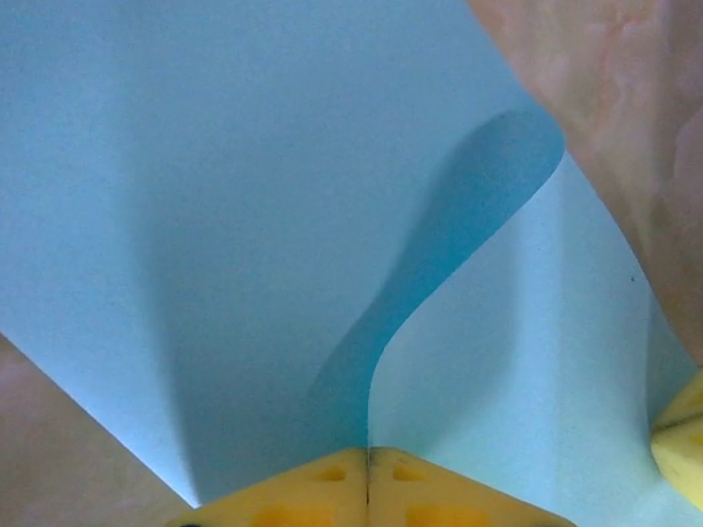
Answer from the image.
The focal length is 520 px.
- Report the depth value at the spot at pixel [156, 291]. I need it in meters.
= 0.083
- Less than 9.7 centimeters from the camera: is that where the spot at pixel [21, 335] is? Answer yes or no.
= Yes
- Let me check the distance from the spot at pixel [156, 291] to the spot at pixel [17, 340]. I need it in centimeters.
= 2.0
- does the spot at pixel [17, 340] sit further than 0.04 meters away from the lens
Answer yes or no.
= Yes
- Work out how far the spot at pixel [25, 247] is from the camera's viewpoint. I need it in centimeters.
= 7.7
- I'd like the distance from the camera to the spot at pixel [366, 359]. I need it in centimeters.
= 9.5
